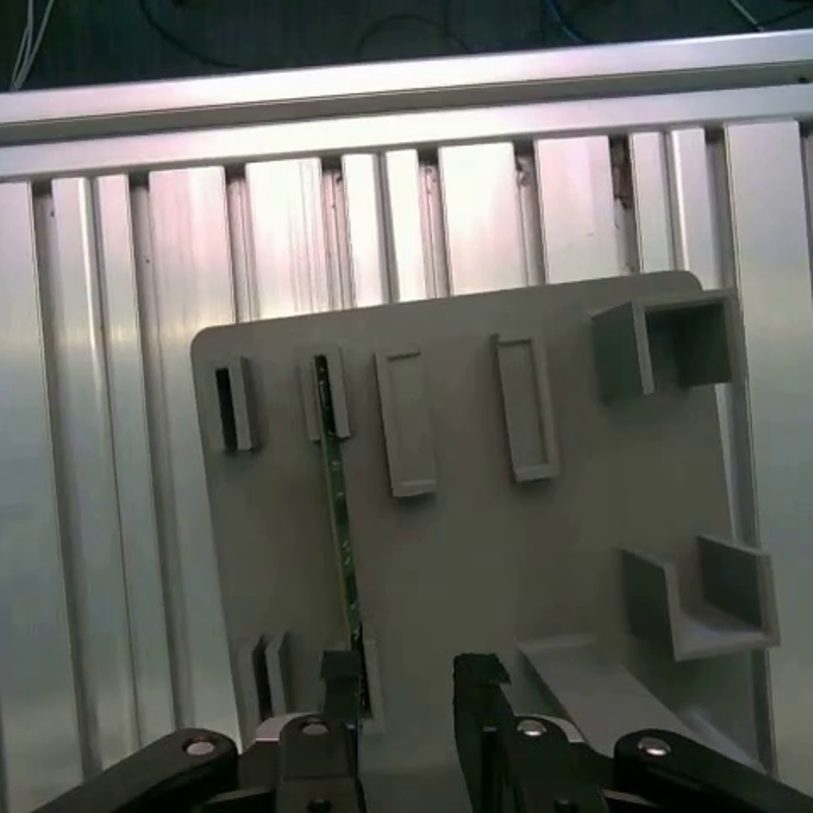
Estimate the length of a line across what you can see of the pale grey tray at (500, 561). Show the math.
Actual size ≈ 20.5 cm
Edge pixels: (221, 582), (727, 518)
Size in pixels = √((727 − 221)² + (582 − 518)²) = 510 px
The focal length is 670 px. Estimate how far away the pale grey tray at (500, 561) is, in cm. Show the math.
Depth = focal length × actual size ÷ size in pixels = 670 × 20.5 ÷ 510 = 26.9 cm
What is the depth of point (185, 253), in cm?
27.5
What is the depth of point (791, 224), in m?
0.28
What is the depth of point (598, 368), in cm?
26.7
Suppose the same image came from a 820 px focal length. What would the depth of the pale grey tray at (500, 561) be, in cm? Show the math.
Depth = focal length × actual size ÷ size in pixels = 820 × 20.5 ÷ 510 = 33.0 cm
